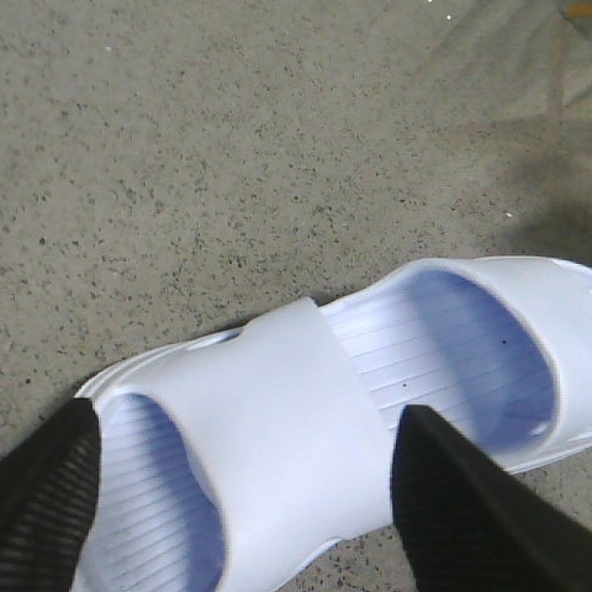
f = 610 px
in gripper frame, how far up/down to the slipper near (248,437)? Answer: You'd move 5.5 centimetres down.
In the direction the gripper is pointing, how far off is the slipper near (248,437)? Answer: The slipper near (248,437): 7.9 centimetres.
